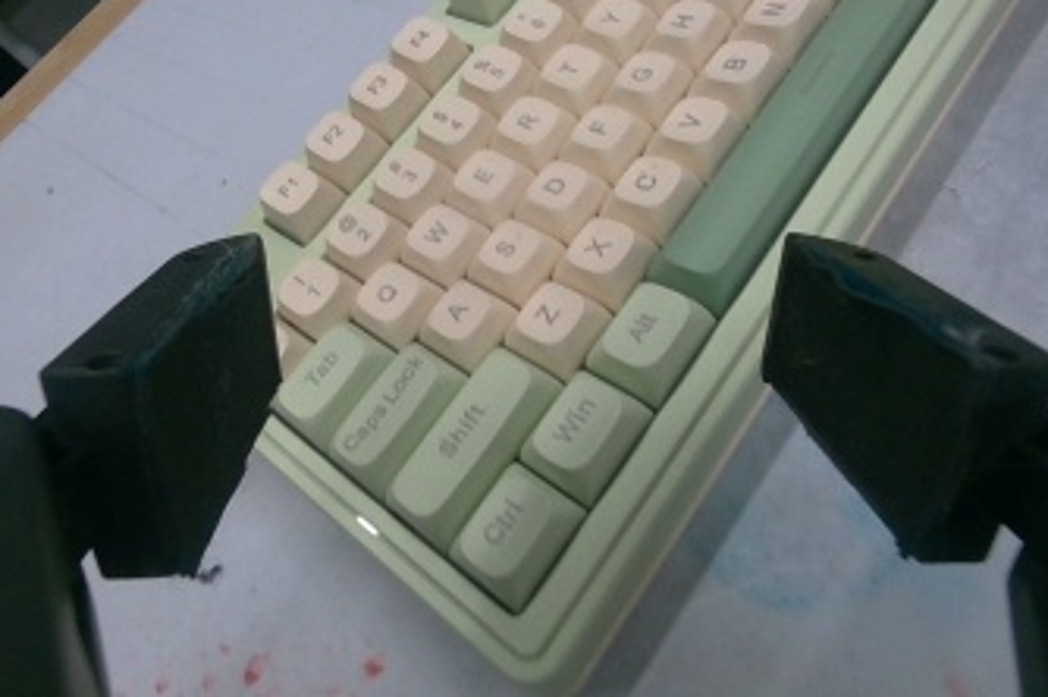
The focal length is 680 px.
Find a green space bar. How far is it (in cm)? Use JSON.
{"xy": [720, 243], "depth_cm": 13.9}
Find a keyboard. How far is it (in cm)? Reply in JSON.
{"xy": [641, 108], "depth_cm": 16.4}
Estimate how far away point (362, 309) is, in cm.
16.0
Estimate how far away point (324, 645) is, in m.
0.157
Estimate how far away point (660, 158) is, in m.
0.154
